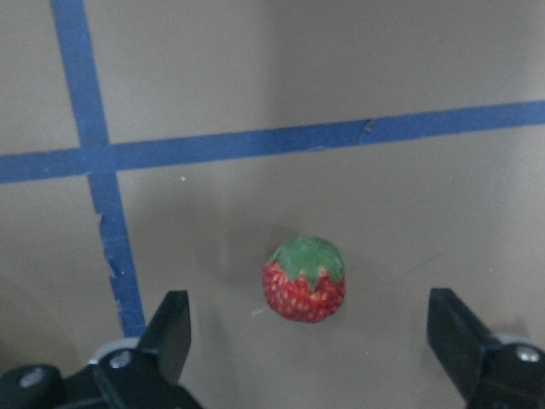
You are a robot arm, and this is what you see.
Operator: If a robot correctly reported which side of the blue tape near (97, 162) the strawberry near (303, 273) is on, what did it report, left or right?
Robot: Right.
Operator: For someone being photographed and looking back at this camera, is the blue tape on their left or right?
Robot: Right.
